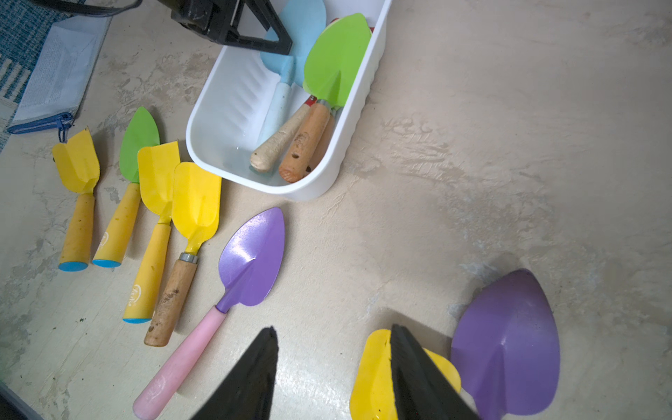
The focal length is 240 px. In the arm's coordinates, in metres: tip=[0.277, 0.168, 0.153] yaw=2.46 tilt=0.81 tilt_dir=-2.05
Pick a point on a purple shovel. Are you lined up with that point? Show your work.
Purple shovel: pixel (250, 258)
Going straight down, the gripper lands at: (364, 315)
Gap right in the picture ~ -0.123 m
Gap up in the picture ~ 0.051 m
Picture right, in the arm's axes = (cos(yaw), sin(yaw)) = (cos(2.46), sin(2.46)) = (-0.777, 0.630)
Picture up, in the arm's axes = (-sin(yaw), cos(yaw)) = (-0.630, -0.777)
Move = gap right * picture right + gap up * picture up = -0.123 * (-0.777, 0.630) + 0.051 * (-0.630, -0.777) = (0.063, -0.117) m
Target = tip + move = (0.277, 0.168) + (0.063, -0.117) = (0.340, 0.051) m
Distance to move = sqrt(0.063**2 + (-0.117)**2) = 0.133 m
Lined up (within 0.02 m)? 0.133 >= 0.02, so no
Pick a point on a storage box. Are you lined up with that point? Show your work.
Storage box: pixel (227, 117)
Going straight down, the gripper lands at: (364, 315)
Gap right in the picture ~ -0.144 m
Gap up in the picture ~ 0.195 m
Picture right, in the arm's axes = (cos(yaw), sin(yaw)) = (cos(2.46), sin(2.46)) = (-0.777, 0.630)
Picture up, in the arm's axes = (-sin(yaw), cos(yaw)) = (-0.630, -0.777)
Move = gap right * picture right + gap up * picture up = -0.144 * (-0.777, 0.630) + 0.195 * (-0.630, -0.777) = (-0.011, -0.242) m
Target = tip + move = (0.277, 0.168) + (-0.011, -0.242) = (0.266, -0.074) m
Distance to move = sqrt((-0.011)**2 + (-0.242)**2) = 0.242 m
Lined up (within 0.02 m)? 0.242 >= 0.02, so no
